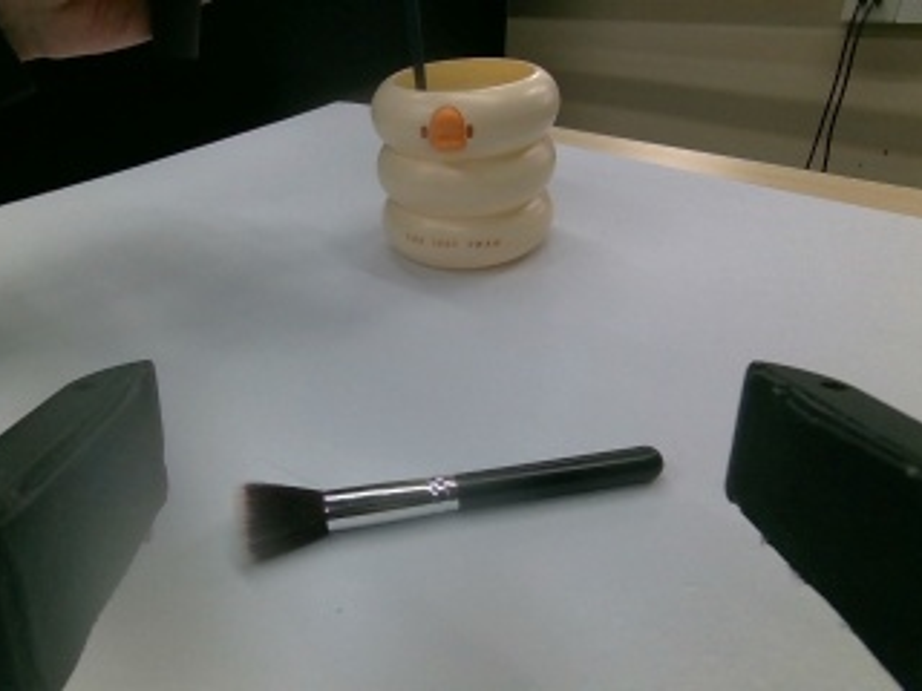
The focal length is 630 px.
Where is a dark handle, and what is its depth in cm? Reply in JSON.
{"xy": [632, 467], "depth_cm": 21.7}
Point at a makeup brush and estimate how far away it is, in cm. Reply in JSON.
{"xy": [295, 513], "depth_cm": 21.2}
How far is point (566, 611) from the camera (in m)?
0.184
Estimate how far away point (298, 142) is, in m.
0.611
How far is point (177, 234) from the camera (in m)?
0.447
